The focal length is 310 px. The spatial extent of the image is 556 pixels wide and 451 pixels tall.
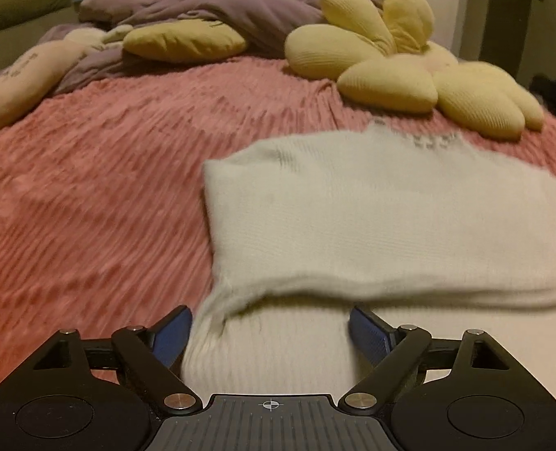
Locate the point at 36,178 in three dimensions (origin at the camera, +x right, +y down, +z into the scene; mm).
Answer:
(-286, -60, 279)

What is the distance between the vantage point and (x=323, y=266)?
178mm

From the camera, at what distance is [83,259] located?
19.5 cm

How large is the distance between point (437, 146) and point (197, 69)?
47.2 centimetres

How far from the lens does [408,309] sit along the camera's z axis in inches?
6.13

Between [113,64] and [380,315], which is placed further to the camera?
[113,64]

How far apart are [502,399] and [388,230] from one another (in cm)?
16.2

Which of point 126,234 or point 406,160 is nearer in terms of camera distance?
point 126,234

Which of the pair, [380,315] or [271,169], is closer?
[380,315]

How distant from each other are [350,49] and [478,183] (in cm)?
34.3

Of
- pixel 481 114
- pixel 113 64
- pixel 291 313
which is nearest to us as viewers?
pixel 291 313

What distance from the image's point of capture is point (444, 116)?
0.396 meters

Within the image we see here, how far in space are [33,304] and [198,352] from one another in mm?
137

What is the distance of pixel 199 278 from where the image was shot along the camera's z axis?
0.188m

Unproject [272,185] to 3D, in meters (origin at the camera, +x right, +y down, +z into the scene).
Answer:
(-0.004, -0.032, 0.240)

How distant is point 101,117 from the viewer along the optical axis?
0.399 m

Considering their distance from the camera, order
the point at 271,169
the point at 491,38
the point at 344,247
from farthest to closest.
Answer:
the point at 491,38 > the point at 271,169 > the point at 344,247

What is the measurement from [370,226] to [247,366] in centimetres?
12.8

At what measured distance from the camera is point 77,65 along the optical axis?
560 millimetres

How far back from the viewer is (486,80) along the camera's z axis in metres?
0.426

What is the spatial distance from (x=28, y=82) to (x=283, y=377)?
0.735 metres

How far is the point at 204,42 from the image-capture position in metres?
0.557

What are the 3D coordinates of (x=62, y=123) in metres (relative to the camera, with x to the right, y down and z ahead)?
(-0.360, -0.177, 0.402)
